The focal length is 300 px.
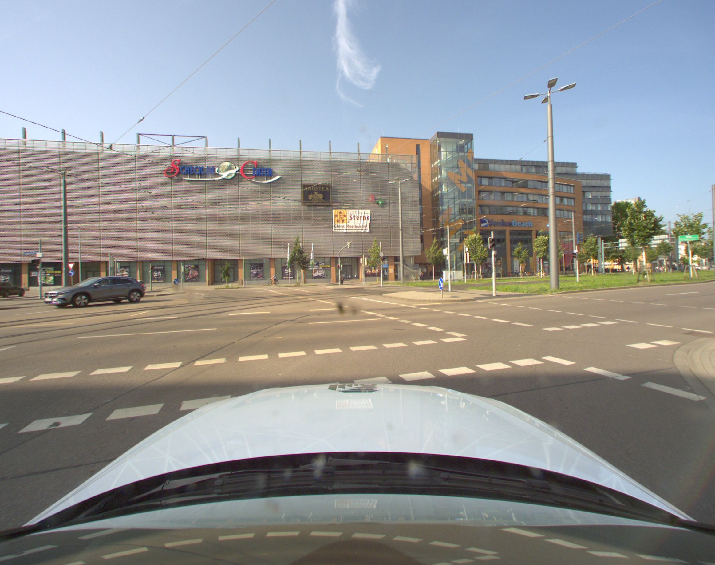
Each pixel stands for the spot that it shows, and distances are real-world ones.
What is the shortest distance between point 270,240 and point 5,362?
47610 millimetres

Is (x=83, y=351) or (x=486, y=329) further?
(x=486, y=329)

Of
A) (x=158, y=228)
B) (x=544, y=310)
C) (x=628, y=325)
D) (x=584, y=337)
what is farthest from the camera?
(x=158, y=228)

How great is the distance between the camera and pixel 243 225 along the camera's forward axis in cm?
5039

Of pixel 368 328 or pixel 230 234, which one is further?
pixel 230 234

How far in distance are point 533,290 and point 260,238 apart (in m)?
43.3

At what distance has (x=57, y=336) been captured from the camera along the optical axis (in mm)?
7408

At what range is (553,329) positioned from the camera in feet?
24.6

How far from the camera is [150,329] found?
316 inches

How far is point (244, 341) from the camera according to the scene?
6.41 meters

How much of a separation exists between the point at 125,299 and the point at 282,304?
10.5 meters

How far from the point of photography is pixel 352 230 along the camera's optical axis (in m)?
53.6

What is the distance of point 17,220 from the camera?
43.7 metres

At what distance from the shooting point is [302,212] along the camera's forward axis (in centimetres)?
5208

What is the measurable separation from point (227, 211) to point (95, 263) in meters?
23.4

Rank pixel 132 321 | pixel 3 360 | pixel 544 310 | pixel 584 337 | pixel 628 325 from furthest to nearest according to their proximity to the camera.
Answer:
pixel 544 310, pixel 132 321, pixel 628 325, pixel 584 337, pixel 3 360

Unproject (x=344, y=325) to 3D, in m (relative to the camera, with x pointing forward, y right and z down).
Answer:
(8.21, -0.38, 1.16)

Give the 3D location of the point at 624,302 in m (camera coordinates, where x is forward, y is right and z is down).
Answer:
(12.26, 10.59, 0.79)

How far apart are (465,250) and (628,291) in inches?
664

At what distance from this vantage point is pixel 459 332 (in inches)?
287

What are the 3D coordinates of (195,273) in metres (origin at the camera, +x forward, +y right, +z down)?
(49.35, -27.44, -1.52)

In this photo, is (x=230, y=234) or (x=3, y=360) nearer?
(x=3, y=360)

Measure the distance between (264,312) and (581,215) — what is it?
294ft
